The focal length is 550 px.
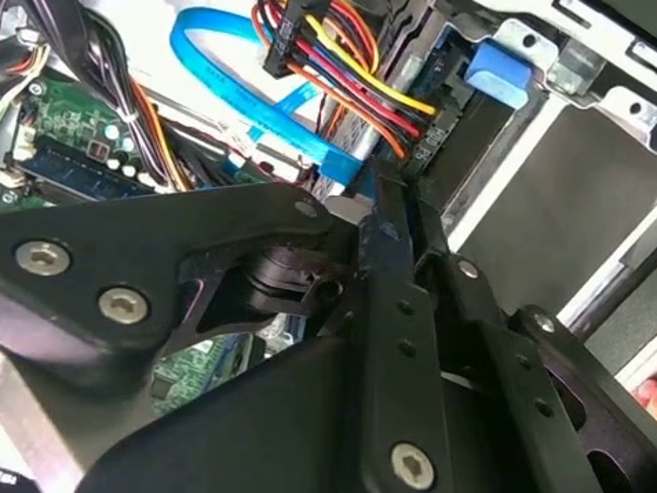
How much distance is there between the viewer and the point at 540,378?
0.09 meters

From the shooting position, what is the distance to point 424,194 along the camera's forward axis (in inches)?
5.83

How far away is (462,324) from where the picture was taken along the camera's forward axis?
0.345 ft

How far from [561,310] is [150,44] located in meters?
0.25

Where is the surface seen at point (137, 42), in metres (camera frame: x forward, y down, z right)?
(0.294, -0.110, -0.102)

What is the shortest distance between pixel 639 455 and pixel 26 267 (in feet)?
0.32

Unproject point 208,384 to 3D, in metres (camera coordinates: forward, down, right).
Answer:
(0.382, 0.095, -0.082)

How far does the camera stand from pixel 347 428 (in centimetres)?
6.9

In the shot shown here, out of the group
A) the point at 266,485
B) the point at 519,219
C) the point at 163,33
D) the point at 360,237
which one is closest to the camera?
the point at 266,485

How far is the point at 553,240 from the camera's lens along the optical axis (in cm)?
21.6

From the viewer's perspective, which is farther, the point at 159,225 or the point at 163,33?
the point at 163,33

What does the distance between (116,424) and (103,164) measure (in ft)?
0.87

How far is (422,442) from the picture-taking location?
0.07 m

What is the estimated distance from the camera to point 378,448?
2.47 inches

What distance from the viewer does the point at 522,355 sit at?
0.303ft

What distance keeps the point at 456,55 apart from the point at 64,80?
0.23 meters

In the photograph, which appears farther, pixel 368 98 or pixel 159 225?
pixel 368 98

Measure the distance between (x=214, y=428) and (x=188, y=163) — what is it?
8.17 inches

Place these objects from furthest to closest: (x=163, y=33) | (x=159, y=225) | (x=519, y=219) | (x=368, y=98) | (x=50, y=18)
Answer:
(x=163, y=33), (x=519, y=219), (x=50, y=18), (x=368, y=98), (x=159, y=225)

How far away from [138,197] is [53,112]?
249 mm

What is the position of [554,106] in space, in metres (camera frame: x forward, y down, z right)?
(0.145, -0.038, 0.062)

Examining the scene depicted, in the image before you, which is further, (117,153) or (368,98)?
(117,153)

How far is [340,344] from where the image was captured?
86mm
